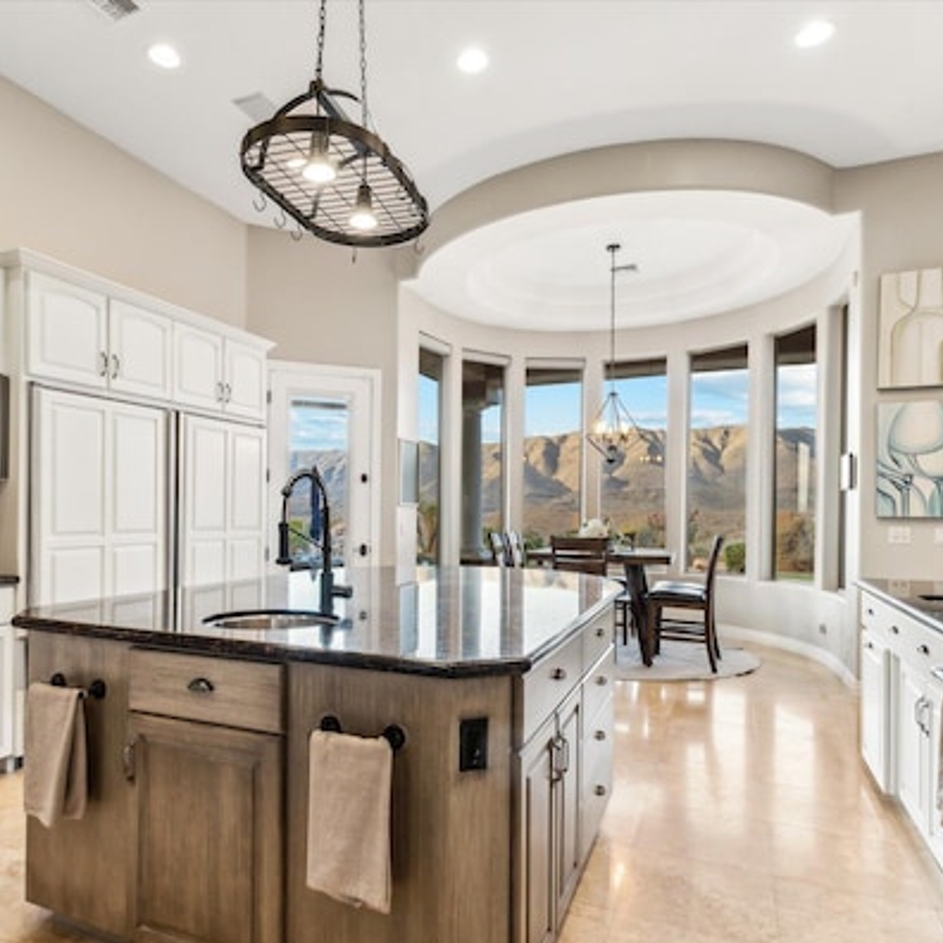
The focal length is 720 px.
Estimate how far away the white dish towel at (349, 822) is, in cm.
150.5
